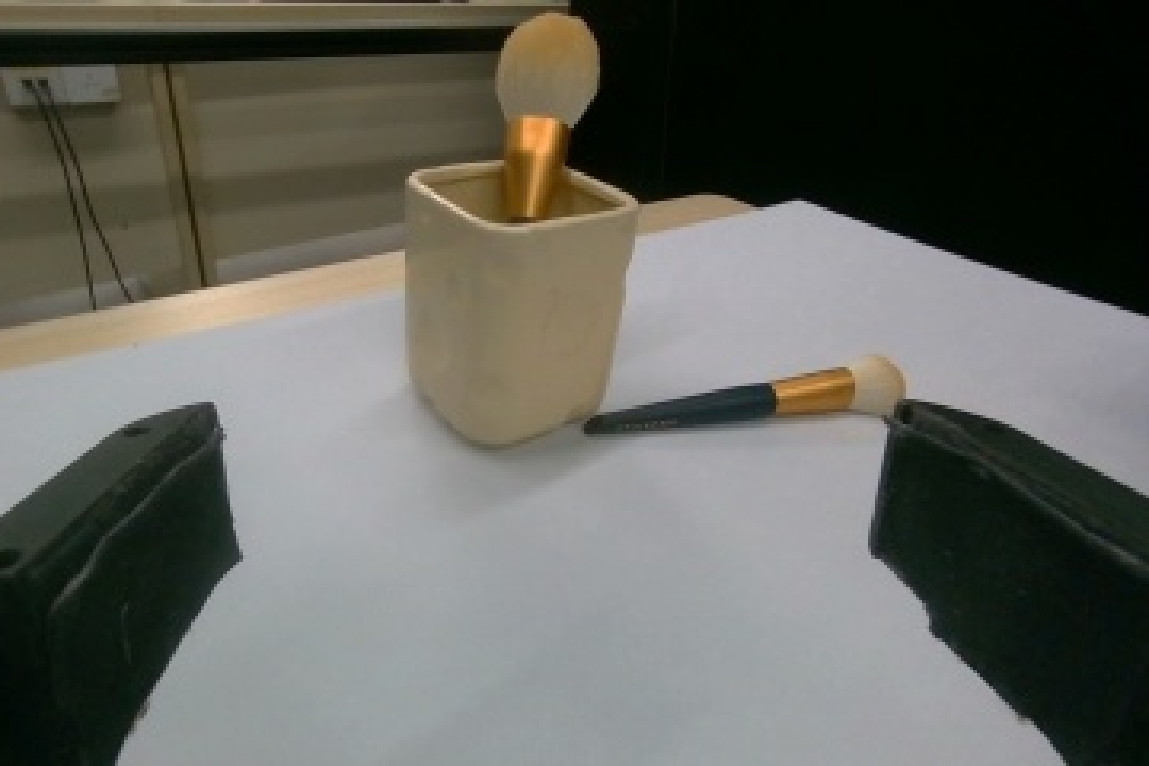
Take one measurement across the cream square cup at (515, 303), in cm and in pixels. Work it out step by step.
Physical span ≈ 9.6 cm
Edges: (406, 303), (620, 303)
Span in pixels = 620 - 406 = 214 px
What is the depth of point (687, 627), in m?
0.24
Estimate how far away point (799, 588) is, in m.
0.26
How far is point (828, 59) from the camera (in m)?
1.11
